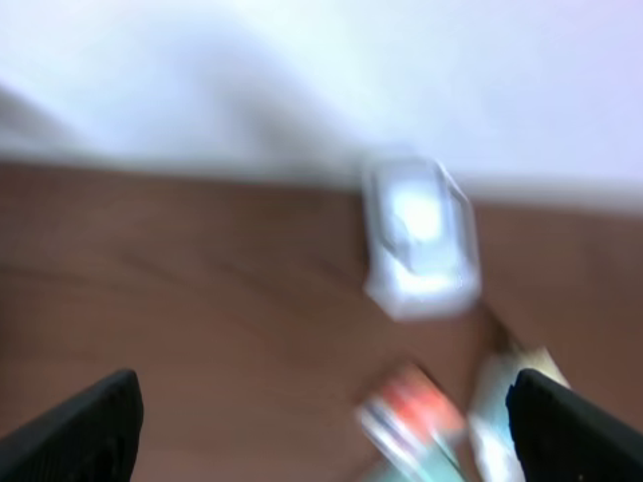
[request] Camera distance of the point at (619, 87)? Report lengths in cm. Tell me briefly.
[reply] It's about 39.6 cm away.
[request] Let me check the distance from the point at (611, 344) to the point at (619, 87). Report lengths in cm. Tell me briefly.
[reply] About 26.2 cm.
[request] What's the distance between the point at (382, 70) and the point at (170, 184)? Report lengths in cm. Tell me briefly.
[reply] It's about 23.6 cm.
[request] Work out how far the point at (296, 202) is from the camera's viewpoint. Report lengths in cm. Tell me briefly.
[reply] It's roughly 46.1 cm from the lens.
[request] whats closer to the camera the point at (111, 403) or the point at (256, 363)
Tell me briefly.
[reply] The closer one is the point at (111, 403).
